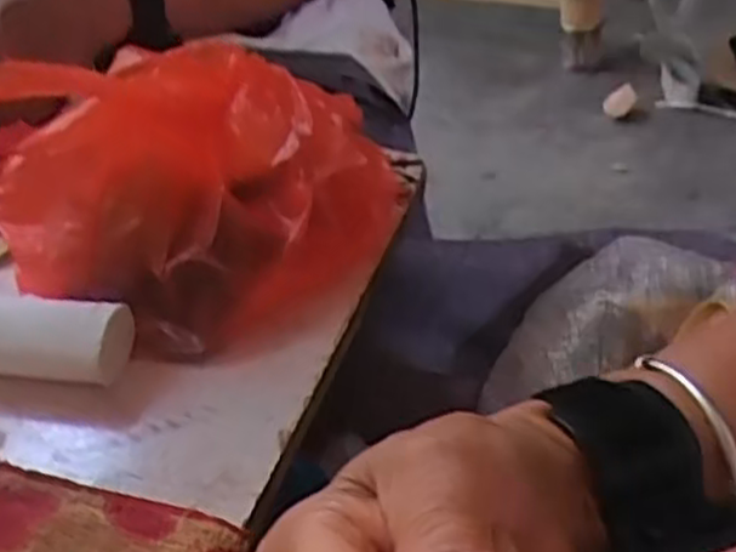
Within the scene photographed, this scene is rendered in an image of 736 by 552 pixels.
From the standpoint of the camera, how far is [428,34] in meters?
1.528

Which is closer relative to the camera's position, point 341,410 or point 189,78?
point 189,78

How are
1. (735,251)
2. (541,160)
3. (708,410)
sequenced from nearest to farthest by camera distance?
(708,410), (735,251), (541,160)

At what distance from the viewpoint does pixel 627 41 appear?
5.095ft

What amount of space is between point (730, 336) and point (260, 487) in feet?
0.596

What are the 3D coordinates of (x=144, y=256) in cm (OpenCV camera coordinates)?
(-10.1, -0.9, 40.6)

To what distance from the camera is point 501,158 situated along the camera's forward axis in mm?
1308

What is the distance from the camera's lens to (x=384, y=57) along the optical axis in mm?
801

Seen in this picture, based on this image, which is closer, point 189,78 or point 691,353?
point 691,353

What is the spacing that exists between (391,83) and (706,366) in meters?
0.547

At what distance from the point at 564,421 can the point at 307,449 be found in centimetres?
31.0

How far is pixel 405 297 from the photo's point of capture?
652mm

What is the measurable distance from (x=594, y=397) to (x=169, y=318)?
0.204 m

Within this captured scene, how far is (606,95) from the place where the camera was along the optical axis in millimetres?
1418

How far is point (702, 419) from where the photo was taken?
0.282 m

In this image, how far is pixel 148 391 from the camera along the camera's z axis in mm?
396

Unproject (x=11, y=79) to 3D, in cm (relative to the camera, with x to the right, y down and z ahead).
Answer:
(-15.6, -8.6, 39.2)

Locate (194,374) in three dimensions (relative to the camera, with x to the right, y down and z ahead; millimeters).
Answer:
(-77, 44, 399)

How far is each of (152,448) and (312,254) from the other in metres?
0.118

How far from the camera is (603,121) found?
136.4 cm

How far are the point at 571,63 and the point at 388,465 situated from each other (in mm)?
1292

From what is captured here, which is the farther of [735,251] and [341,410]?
[735,251]

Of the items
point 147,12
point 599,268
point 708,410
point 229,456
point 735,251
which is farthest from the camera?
point 735,251
